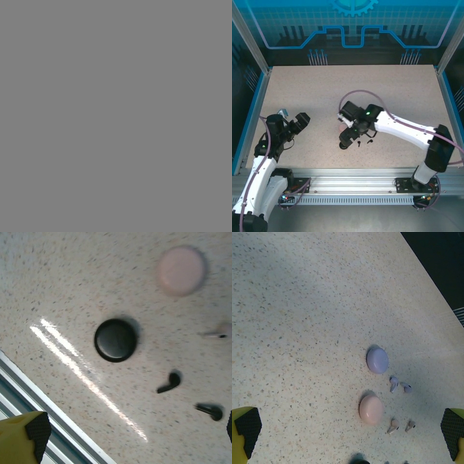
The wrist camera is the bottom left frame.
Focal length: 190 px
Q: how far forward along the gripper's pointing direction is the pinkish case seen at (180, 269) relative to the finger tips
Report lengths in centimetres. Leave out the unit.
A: 13.9
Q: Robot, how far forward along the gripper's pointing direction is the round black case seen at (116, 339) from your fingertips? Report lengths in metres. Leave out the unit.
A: 0.123
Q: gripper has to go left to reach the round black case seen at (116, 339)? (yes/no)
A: yes
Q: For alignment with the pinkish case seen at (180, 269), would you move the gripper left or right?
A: right
